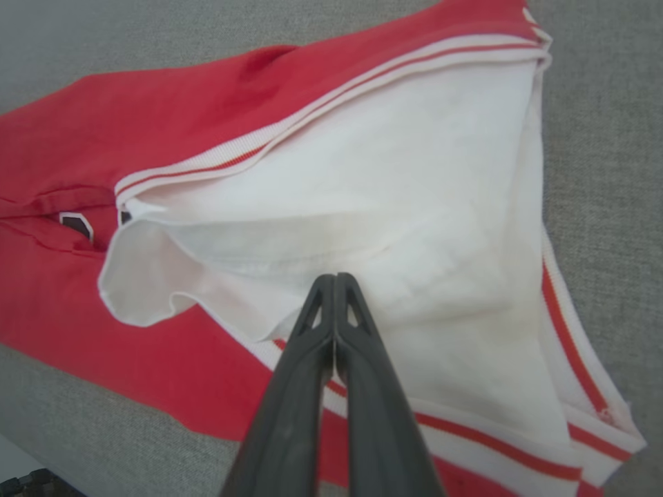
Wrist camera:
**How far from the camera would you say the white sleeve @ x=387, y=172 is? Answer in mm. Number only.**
106

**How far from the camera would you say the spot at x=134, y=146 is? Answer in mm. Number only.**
146

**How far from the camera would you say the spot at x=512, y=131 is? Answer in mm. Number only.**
100

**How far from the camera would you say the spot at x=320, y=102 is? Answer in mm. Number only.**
118

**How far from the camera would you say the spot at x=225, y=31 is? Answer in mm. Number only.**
187

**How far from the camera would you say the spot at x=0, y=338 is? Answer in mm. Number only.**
172

